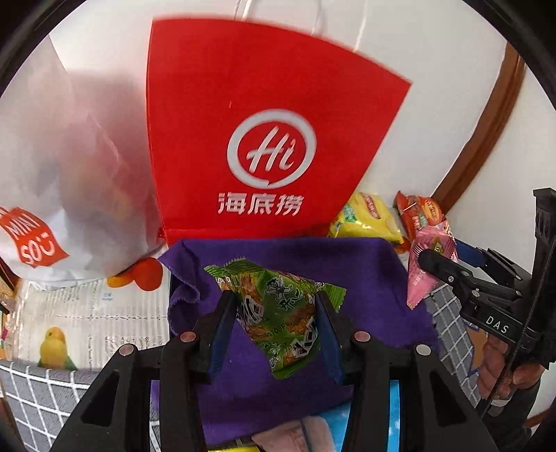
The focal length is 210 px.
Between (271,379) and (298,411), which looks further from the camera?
(271,379)

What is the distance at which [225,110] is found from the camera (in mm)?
144

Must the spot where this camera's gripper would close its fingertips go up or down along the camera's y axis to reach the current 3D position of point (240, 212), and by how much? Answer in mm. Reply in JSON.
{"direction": "up", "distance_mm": 67}

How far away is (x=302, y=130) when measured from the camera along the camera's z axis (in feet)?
0.567

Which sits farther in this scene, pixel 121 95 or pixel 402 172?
pixel 402 172

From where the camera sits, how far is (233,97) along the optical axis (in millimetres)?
136

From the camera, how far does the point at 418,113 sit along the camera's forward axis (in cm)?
28.5

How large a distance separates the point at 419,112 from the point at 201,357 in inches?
18.58

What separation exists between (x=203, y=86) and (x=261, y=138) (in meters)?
0.070

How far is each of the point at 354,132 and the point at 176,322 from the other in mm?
249

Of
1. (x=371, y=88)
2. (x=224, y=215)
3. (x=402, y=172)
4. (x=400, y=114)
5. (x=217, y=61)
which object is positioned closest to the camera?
(x=217, y=61)

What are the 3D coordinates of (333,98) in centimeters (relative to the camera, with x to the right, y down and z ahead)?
(5.1, -12.3, 14.9)

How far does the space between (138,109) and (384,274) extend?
418 mm

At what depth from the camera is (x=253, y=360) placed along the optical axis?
0.649ft

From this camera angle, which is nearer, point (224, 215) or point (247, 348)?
point (247, 348)

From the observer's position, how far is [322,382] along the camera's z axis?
193 mm

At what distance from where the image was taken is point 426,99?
0.258 meters

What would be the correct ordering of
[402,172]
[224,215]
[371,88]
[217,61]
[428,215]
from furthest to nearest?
1. [428,215]
2. [402,172]
3. [224,215]
4. [371,88]
5. [217,61]

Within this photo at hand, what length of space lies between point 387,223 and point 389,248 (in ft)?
0.238

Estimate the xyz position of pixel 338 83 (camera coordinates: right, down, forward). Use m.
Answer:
(0.054, -0.132, 0.138)

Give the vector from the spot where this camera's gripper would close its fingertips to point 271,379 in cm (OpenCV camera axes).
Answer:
(-0.2, 10.7, 5.7)

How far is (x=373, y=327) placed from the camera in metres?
0.252

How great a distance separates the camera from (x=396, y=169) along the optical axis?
0.394 m

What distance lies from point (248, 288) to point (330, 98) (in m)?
0.164

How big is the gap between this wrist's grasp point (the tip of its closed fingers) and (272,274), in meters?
0.026

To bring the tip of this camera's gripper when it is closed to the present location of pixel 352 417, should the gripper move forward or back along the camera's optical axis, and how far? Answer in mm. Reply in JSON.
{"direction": "back", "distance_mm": 87}

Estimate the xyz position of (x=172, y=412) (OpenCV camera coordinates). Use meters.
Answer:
(-0.028, 0.046, 0.039)
